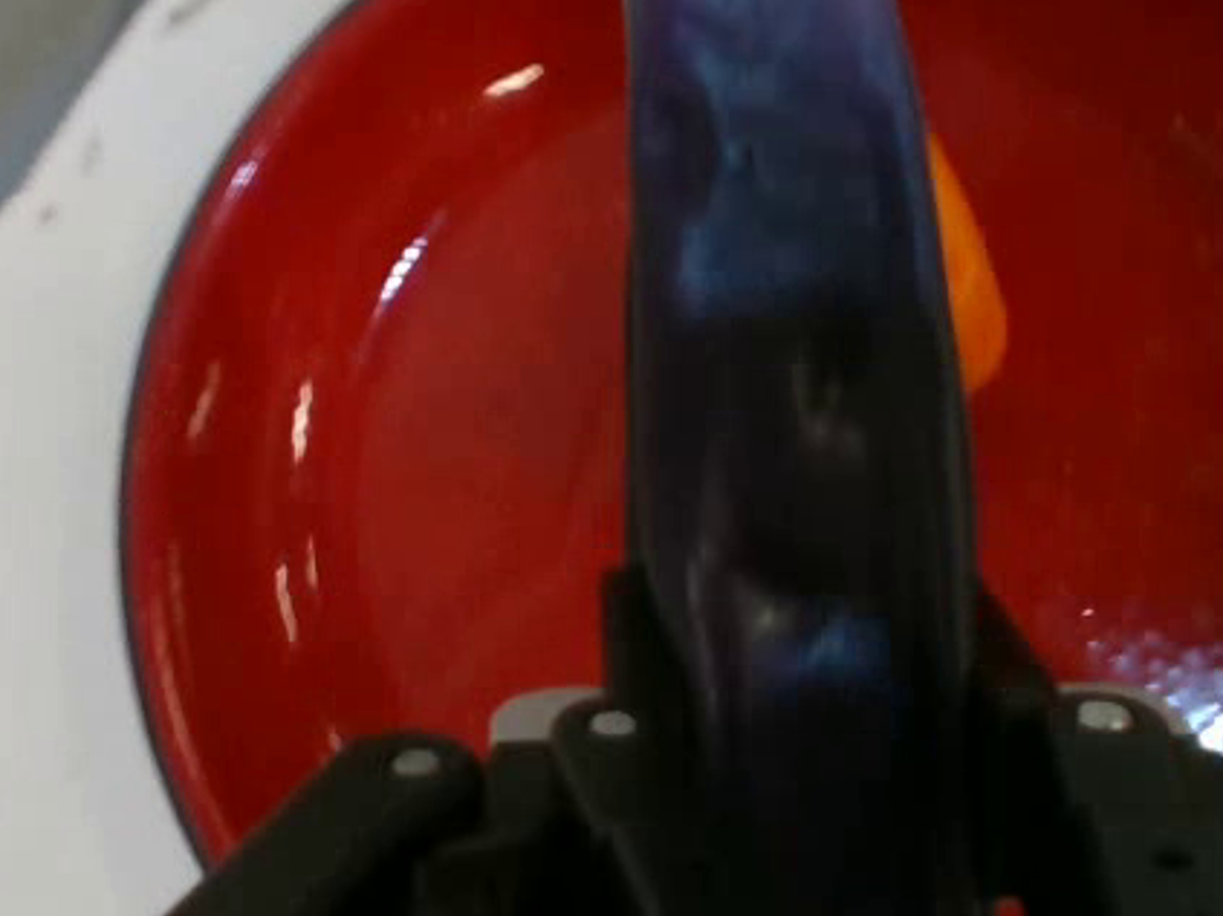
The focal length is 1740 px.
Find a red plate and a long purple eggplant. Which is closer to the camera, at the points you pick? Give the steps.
Red plate: at (374, 463), depth ~ 35.6 cm
Long purple eggplant: at (799, 437), depth ~ 15.6 cm
Depths: 15.6 < 35.6
Closer to the camera: long purple eggplant
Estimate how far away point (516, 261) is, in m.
0.357
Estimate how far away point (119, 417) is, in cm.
37.7
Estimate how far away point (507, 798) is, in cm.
13.8
